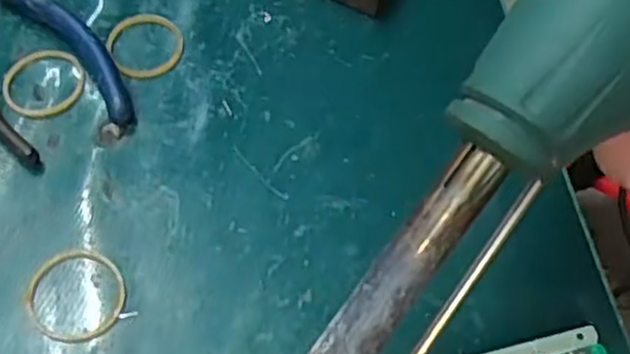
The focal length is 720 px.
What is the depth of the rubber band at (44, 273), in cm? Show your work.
Edge pixels: (25, 296), (126, 296)
True span ≈ 3.1 cm
Apparent span = 126 - 25 = 101 px
Distance = focal length * true span / apparent span = 720 * 3.1 / 101 = 22.1 cm
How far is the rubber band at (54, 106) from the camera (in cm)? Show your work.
Edge pixels: (1, 85), (85, 85)
True span ≈ 3.1 cm
Apparent span = 85 - 1 = 84 px
Distance = focal length * true span / apparent span = 720 * 3.1 / 84 = 26.6 cm
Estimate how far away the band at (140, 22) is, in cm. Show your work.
Edge pixels: (105, 44), (184, 44)
True span ≈ 3.1 cm
Apparent span = 184 - 105 = 79 px
Distance = focal length * true span / apparent span = 720 * 3.1 / 79 = 28.3 cm
